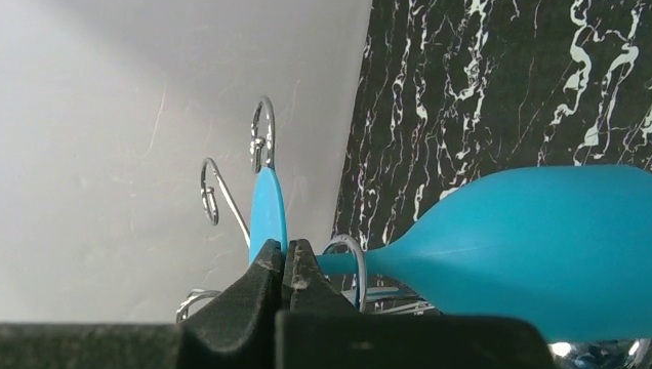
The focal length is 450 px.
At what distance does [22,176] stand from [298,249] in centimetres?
60.4

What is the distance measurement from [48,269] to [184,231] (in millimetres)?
195

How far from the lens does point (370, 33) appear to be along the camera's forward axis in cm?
76.8

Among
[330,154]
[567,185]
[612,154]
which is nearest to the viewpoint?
[567,185]

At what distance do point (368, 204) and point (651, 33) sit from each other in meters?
0.420

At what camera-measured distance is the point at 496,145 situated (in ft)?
1.711

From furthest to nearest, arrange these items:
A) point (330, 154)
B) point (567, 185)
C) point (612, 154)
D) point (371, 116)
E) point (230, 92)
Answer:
point (330, 154)
point (371, 116)
point (230, 92)
point (612, 154)
point (567, 185)

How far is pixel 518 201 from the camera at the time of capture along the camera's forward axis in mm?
174

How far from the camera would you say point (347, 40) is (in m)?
0.774

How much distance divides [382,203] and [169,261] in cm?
34.8

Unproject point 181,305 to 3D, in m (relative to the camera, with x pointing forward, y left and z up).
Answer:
(0.676, 0.224, -0.189)

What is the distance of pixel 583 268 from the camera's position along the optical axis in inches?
6.42

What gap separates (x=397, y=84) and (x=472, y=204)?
1.769ft

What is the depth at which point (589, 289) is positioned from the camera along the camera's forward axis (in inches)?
6.44

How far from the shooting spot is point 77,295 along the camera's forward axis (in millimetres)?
635

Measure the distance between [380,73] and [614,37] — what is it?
1.177 feet

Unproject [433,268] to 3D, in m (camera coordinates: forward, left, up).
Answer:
(0.173, -0.041, -0.032)

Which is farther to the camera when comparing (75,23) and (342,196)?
(342,196)

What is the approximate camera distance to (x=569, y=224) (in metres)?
0.167

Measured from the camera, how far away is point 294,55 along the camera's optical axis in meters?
0.734

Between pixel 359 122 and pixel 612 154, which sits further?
pixel 359 122

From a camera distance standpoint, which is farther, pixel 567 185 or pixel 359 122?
pixel 359 122

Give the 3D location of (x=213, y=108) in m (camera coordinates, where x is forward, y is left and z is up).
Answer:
(0.685, 0.174, 0.118)
